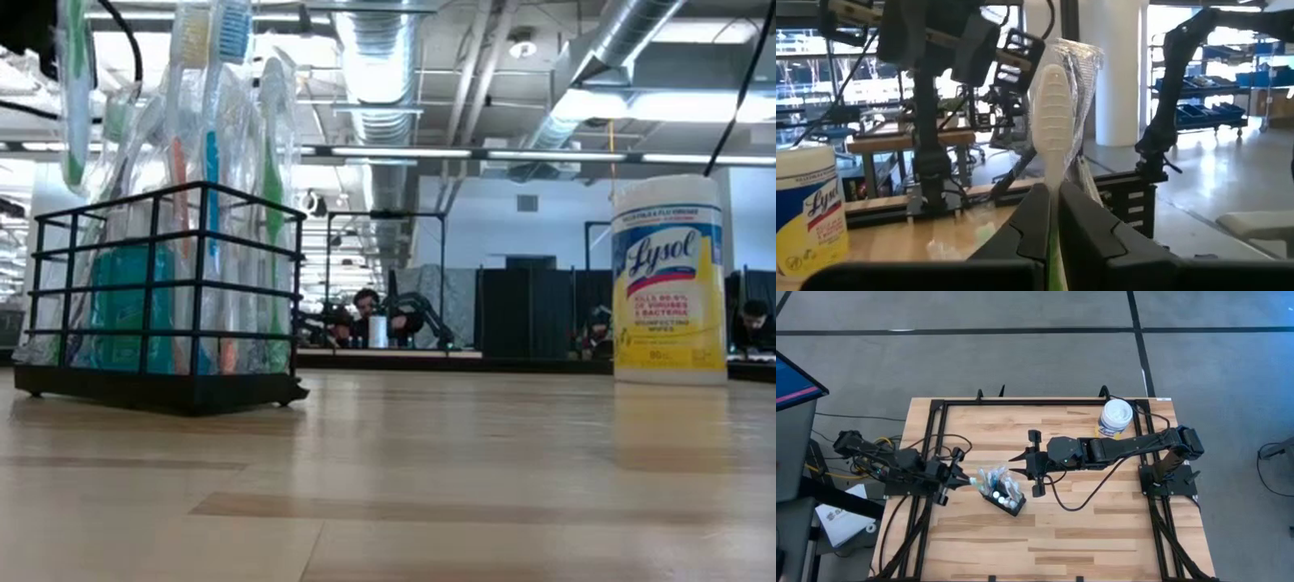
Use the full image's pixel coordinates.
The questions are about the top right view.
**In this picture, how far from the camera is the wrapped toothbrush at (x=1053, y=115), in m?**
0.10

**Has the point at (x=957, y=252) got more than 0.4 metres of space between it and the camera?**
Yes

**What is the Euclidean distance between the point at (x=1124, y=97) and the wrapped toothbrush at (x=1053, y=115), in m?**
4.95

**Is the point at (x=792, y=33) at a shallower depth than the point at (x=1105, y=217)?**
No

